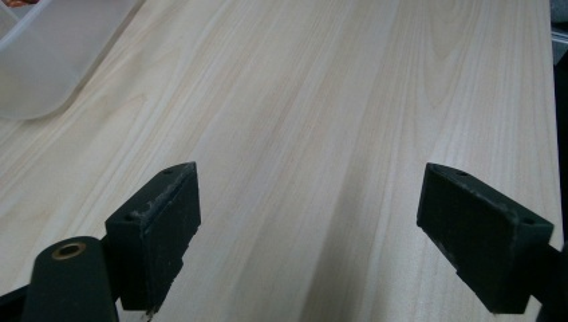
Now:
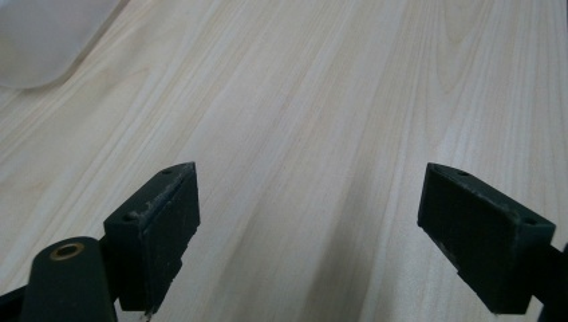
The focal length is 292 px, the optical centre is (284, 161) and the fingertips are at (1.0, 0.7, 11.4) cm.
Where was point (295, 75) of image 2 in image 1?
[287, 96]
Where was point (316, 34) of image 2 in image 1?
[306, 55]
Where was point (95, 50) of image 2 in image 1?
[94, 78]
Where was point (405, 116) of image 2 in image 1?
[394, 132]
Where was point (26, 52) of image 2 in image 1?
[28, 87]
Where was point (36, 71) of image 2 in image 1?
[38, 103]
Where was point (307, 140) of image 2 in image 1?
[300, 160]
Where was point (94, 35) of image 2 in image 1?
[93, 63]
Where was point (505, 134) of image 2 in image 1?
[493, 147]
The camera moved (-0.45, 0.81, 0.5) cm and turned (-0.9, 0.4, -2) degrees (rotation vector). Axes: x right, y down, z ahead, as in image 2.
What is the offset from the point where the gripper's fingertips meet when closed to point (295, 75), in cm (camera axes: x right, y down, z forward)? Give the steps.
Match in image 1: (287, 96)
Lens distortion: small
Corrected for the turn = (287, 96) rotated by (0.9, -0.4, 2) degrees = (287, 91)
Shift in y = 91 - 75 = 16 px
Pixels from centre = 91 - 161 = -70 px
Depth = (focal length · move down - pixels from centre · move ahead) / shift = (292 · 0.81 - (-70) · 0.5) / 16 = (236.52 - (-35)) / 16 = 271.52 / 16 = 17.0 cm
Right of the camera = (x - centre x) · depth / focal length = (295 - 284) · 17.0 / 292 = 0.6 cm
Down from the camera = (y - centre y) · depth / focal length = (75 - 161) · 17.0 / 292 = -5.0 cm
From the fingertips = (right, down, depth) - fingertips = (0.6, -5.0, 17.0) - (1.0, 0.7, 11.4) = (-0.4, -5.7, 5.6) cm
Between the fingers? no
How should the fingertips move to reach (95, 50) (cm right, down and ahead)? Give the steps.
Match in image 1: (94, 78)
Lens distortion: small
Corrected for the turn = (94, 78) rotated by (0.9, -0.4, 2) degrees = (93, 66)
Shift in y = 66 - 50 = 16 px
Pixels from centre = 66 - 161 = -95 px
Depth = (focal length · move down - pixels from centre · move ahead) / shift = (292 · 0.81 - (-95) · 0.5) / 16 = (236.52 - (-47.5)) / 16 = 284.02 / 16 = 17.8 cm
Right of the camera = (x - centre x) · depth / focal length = (95 - 284) · 17.8 / 292 = -11.5 cm
Down from the camera = (y - centre y) · depth / focal length = (50 - 161) · 17.8 / 292 = -6.8 cm
From the fingertips = (right, down, depth) - fingertips = (-11.5, -6.8, 17.8) - (1.0, 0.7, 11.4) = (-12.5, -7.5, 6.4) cm
Between the fingers? no
